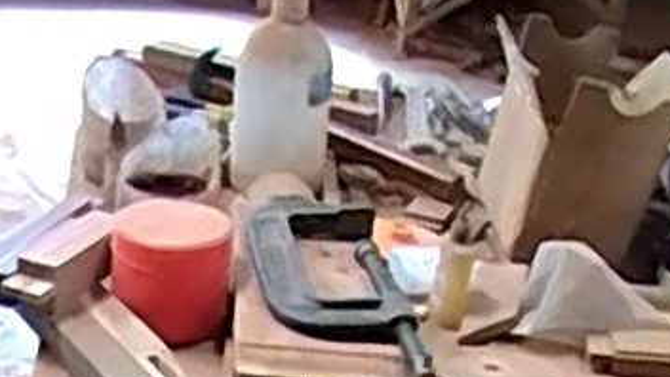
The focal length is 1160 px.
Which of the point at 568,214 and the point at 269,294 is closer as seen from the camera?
the point at 269,294

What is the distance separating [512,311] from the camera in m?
0.972

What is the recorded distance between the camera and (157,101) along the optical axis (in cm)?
120.5

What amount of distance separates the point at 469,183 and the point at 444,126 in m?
0.171

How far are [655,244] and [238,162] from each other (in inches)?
15.82

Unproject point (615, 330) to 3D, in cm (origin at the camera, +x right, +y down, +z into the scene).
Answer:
(22.4, 11.4, 95.6)

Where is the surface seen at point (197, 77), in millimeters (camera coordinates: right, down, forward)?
(-152, -123, 1285)

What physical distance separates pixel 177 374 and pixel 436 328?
0.251m

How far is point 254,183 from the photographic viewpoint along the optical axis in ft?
3.770

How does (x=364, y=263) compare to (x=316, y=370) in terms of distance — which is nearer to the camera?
(x=316, y=370)

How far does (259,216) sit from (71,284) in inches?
8.29

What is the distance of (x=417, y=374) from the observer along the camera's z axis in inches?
32.41

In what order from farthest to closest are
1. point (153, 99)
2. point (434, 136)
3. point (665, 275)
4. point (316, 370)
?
point (434, 136) > point (153, 99) > point (665, 275) > point (316, 370)

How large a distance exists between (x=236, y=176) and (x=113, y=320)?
1.083ft

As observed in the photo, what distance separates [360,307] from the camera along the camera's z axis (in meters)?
0.871

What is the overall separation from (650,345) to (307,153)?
0.398 metres

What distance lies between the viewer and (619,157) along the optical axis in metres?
0.979

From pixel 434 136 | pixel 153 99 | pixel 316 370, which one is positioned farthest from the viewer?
pixel 434 136

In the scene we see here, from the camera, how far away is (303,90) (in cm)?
112.4

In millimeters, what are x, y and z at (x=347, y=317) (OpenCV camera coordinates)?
(9, 95, 861)

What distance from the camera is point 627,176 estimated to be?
991 millimetres

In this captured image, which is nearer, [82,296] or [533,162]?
[82,296]

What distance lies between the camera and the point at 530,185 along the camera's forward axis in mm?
1043
